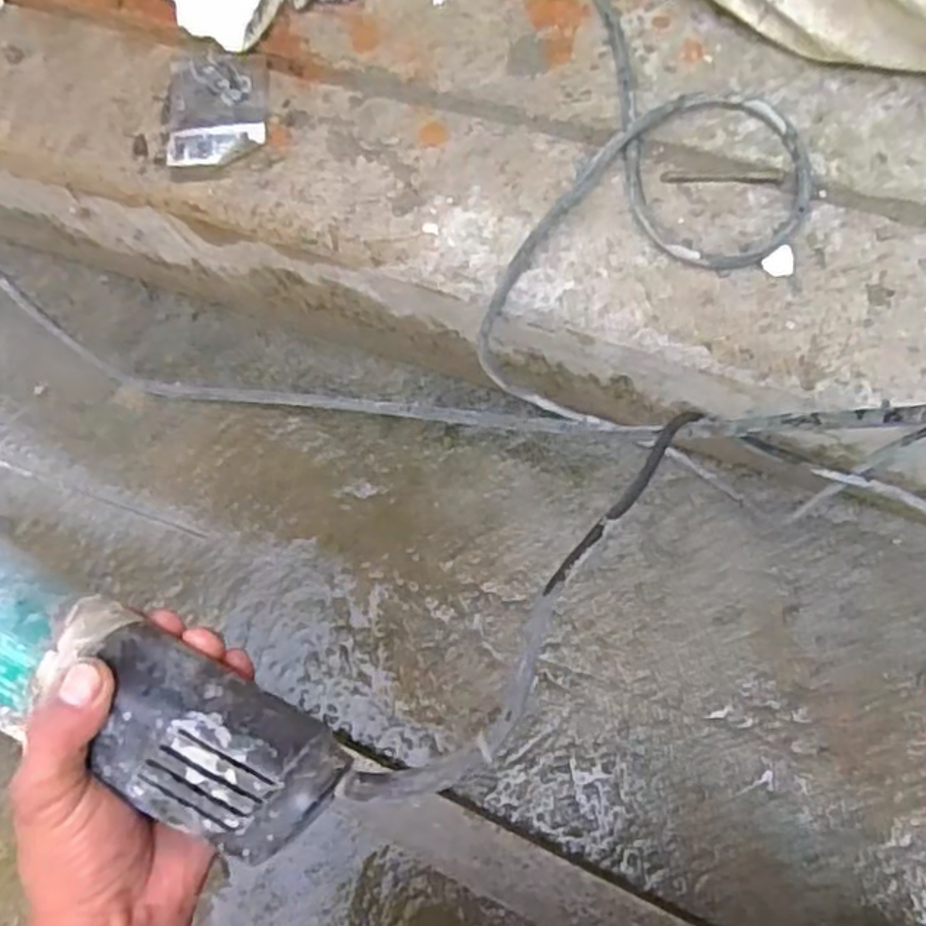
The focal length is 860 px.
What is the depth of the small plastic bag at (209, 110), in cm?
59.2
